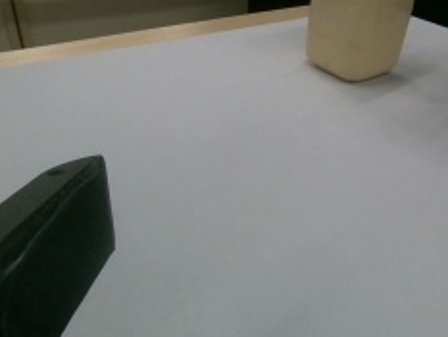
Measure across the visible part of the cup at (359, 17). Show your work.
Physical span: about 10.1 cm
Endpoints: (310, 6), (407, 29)
Span in pixels = sqrt((407 - 310)^2 + (29 - 6)^2) = 100 px
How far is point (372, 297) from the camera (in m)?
0.208
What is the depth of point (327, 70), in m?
0.434
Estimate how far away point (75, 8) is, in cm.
142.2
